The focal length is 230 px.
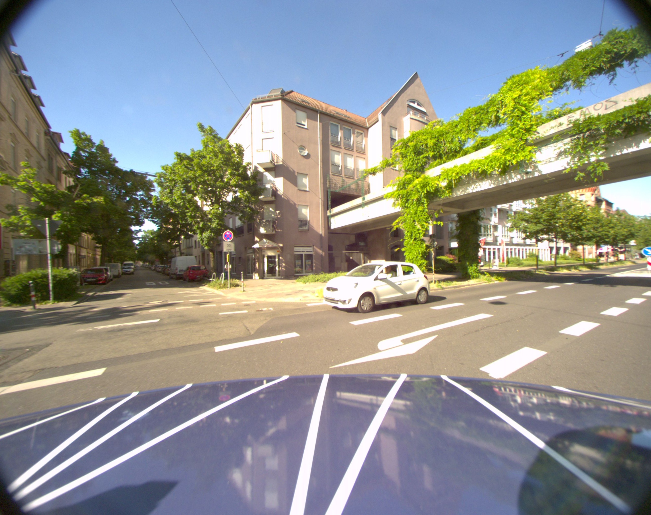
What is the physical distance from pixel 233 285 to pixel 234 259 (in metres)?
12.8

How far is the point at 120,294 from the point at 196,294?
4.70m

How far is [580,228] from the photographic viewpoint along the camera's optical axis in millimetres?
21773

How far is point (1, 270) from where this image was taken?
15174 mm

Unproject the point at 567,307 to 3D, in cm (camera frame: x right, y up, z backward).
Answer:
(808, -159, -768)

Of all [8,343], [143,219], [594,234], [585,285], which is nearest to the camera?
[8,343]

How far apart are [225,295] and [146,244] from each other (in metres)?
77.8

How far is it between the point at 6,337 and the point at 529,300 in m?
16.2

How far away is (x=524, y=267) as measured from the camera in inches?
1136

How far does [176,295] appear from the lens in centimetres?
1228

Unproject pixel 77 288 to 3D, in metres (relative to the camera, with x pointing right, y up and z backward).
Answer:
(-12.67, -1.42, -11.62)

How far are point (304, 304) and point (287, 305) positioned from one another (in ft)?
2.19

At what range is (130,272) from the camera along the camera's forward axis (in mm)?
38782

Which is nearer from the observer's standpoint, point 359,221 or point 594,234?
point 359,221

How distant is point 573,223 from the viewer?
2247 cm

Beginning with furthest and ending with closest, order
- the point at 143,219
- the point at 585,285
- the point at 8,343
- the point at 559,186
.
the point at 143,219
the point at 585,285
the point at 559,186
the point at 8,343

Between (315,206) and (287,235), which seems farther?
(315,206)

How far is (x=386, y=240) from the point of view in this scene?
73.4ft

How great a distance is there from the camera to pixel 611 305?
795cm

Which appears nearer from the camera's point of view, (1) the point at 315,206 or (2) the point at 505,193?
(2) the point at 505,193

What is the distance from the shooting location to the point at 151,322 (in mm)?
6447

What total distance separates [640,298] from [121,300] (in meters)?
22.4

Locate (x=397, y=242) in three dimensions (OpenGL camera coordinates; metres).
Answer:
(7.17, 1.80, -23.15)
